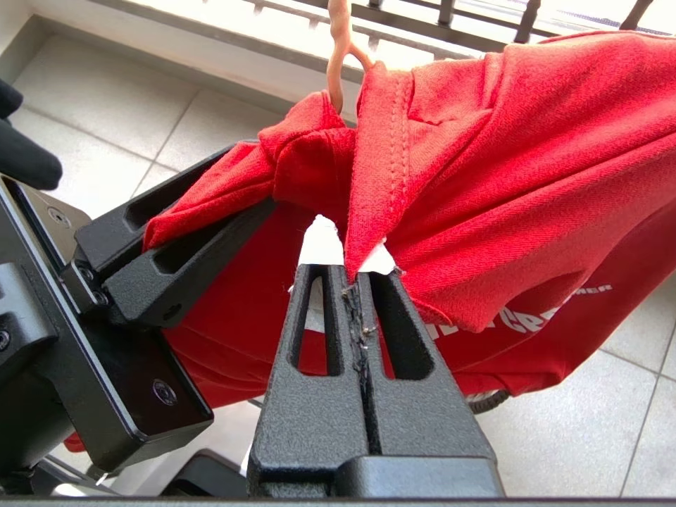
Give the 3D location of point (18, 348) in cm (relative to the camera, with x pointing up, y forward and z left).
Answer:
(-2.9, 13.3, 9.9)

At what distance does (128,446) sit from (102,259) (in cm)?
6.5

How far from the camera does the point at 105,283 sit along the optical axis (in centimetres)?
15.3

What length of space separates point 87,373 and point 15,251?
55 millimetres

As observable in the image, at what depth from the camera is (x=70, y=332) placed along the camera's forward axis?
0.458 feet

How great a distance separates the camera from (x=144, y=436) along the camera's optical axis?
0.131 meters

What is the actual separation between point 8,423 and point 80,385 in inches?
1.72

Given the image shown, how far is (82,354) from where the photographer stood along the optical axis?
137 mm

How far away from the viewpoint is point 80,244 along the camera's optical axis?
16.4 centimetres

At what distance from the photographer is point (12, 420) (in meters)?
0.150

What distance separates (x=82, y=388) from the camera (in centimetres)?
13.4

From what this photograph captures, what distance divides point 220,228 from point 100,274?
0.046 metres

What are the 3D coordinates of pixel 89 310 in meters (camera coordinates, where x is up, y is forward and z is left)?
(-0.019, 0.146, 0.083)

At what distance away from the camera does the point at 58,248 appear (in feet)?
0.520

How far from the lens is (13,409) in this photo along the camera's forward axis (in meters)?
0.148

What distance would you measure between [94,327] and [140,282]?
21 mm

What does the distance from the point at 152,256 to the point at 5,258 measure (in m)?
0.053

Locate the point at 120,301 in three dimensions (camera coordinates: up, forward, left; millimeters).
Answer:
(-17, 152, 75)
